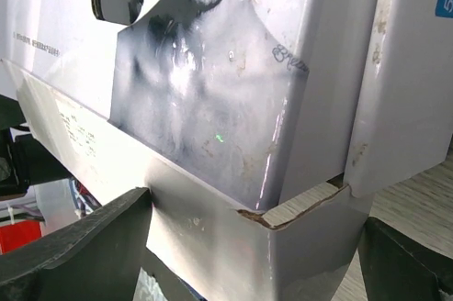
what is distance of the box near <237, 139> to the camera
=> It's roughly 10.0cm from the lens.
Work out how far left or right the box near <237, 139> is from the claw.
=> 0.3cm to the left.
